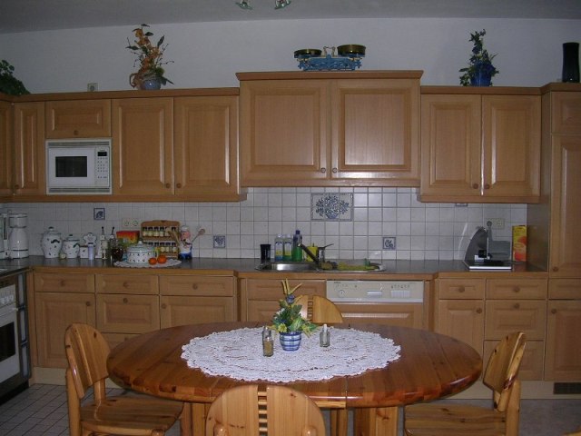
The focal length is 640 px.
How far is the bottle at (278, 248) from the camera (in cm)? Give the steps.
Edge pixels: (278, 234), (278, 261)
Actual size: about 19.2 cm
Size in pixels = 261 - 234 = 27 px
Depth = focal length * actual size / size in pixels = 640 * 19.2 / 27 = 455.1 cm
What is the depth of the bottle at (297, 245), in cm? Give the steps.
Edge pixels: (297, 229), (297, 261)
Actual size: about 23.0 cm
Size in pixels = 261 - 229 = 32 px
Depth = focal length * actual size / size in pixels = 640 * 23.0 / 32 = 460.0 cm
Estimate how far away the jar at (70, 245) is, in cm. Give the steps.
Edge pixels: (71, 234), (71, 258)
Actual size: about 18.3 cm
Size in pixels = 258 - 234 = 24 px
Depth = focal length * actual size / size in pixels = 640 * 18.3 / 24 = 488.0 cm
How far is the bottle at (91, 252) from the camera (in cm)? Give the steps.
Edge pixels: (90, 242), (90, 260)
Actual size: about 13.4 cm
Size in pixels = 260 - 242 = 18 px
Depth = focal length * actual size / size in pixels = 640 * 13.4 / 18 = 476.4 cm
